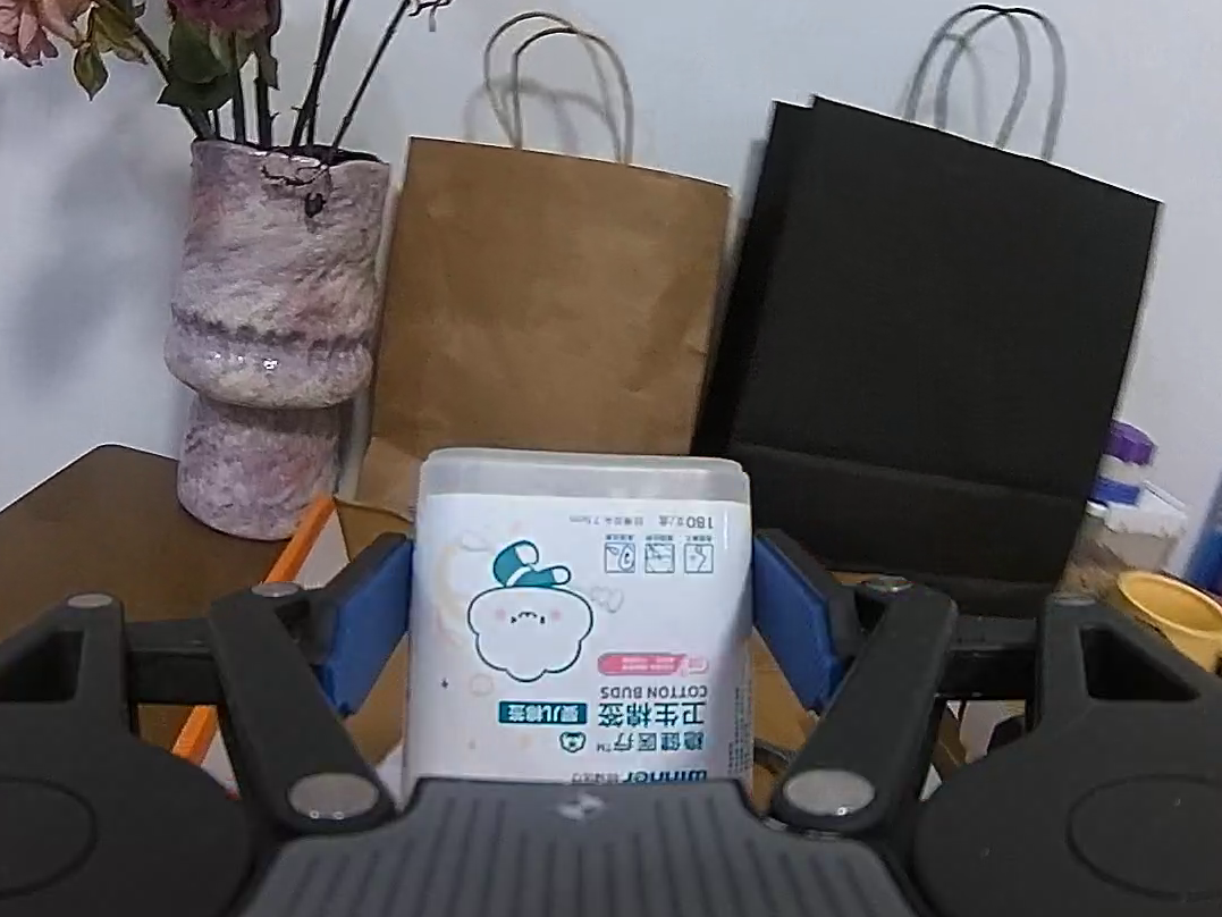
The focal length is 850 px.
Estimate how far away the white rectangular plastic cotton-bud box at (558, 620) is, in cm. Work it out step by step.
Actual span ≈ 5.5 cm
Edge pixels: (411, 620), (750, 620)
Span in pixels = 750 - 411 = 339 px
Distance = focal length * actual span / span in pixels = 850 * 5.5 / 339 = 13.8 cm
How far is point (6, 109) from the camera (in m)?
0.554
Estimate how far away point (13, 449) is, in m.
0.613
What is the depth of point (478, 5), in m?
0.537
